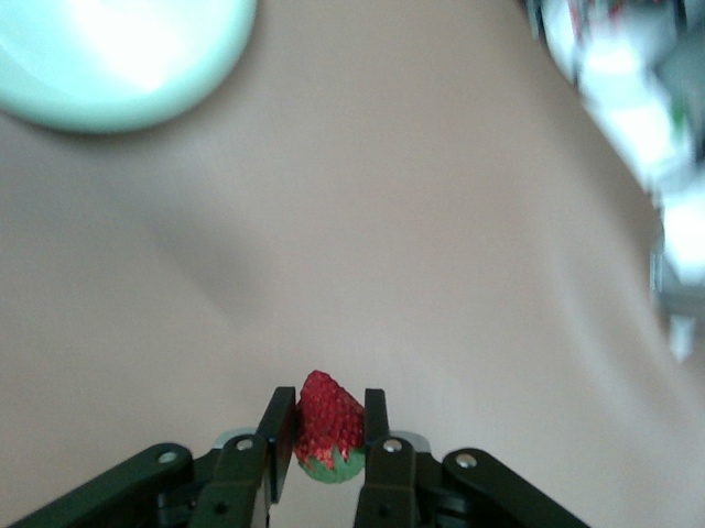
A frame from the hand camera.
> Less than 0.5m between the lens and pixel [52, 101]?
Yes
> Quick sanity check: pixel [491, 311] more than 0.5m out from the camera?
No
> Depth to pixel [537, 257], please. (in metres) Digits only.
0.337
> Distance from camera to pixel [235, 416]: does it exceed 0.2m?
Yes
